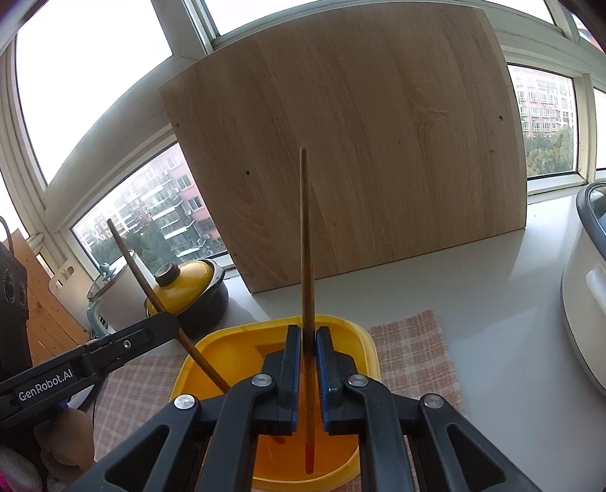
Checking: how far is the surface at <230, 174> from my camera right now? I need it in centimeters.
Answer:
35.3
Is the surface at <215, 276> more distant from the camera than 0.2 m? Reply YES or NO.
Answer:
YES.
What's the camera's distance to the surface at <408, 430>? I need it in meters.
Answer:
0.058
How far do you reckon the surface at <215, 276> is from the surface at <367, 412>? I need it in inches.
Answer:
14.6
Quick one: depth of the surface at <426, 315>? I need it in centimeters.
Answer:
27.6
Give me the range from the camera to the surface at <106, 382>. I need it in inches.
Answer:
14.0
